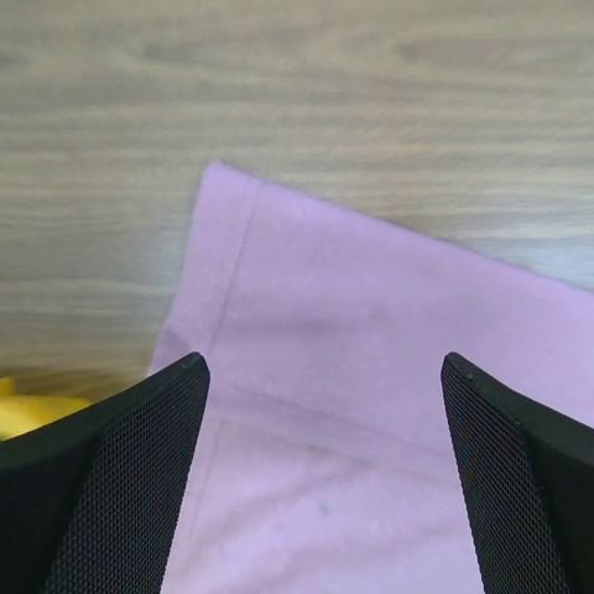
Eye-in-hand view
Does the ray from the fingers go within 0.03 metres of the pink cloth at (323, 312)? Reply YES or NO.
NO
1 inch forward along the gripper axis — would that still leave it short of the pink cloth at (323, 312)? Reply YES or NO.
YES
